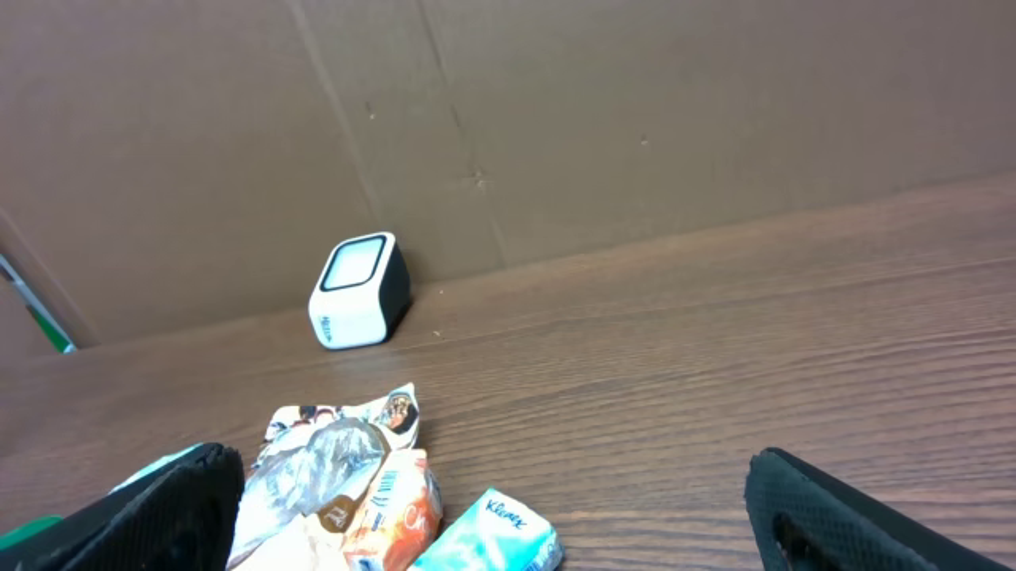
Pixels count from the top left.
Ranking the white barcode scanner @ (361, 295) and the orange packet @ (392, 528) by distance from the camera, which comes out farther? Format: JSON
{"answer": "white barcode scanner"}

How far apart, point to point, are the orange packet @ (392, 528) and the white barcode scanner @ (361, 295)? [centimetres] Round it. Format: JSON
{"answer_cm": 32}

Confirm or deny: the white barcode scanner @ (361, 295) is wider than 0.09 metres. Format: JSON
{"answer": true}

